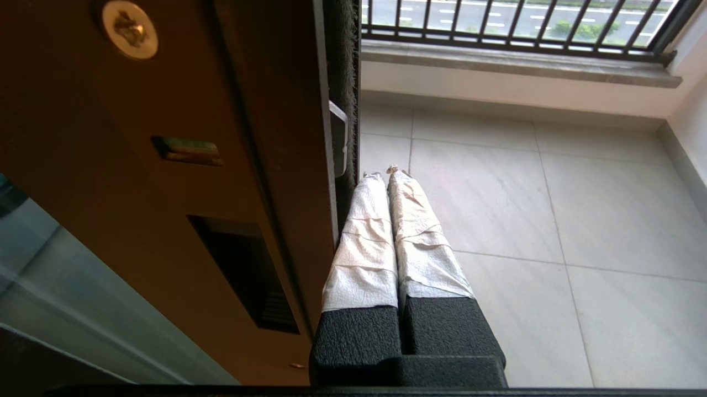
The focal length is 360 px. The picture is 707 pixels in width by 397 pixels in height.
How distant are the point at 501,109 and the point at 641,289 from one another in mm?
984

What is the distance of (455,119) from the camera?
178.8 cm

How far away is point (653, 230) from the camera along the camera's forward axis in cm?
141.4

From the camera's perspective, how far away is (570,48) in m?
1.604

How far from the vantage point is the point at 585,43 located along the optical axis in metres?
1.598

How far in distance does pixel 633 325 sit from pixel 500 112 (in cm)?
108.6

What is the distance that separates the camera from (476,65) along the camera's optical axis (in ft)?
5.328

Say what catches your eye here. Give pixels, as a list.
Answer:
- door stile (181, 165)

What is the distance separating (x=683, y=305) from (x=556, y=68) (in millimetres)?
1054

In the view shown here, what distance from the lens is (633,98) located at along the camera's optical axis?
5.420 ft

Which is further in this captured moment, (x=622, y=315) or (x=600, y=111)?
(x=600, y=111)

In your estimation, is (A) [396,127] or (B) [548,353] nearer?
(B) [548,353]

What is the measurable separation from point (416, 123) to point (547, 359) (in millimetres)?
1145

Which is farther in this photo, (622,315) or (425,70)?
(425,70)

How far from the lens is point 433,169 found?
5.229 feet

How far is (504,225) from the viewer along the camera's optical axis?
55.96 inches

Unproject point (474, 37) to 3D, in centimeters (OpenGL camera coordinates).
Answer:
(55.3, 77.7, -162.7)

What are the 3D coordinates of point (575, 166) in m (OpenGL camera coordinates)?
(1.011, 0.184, -1.615)
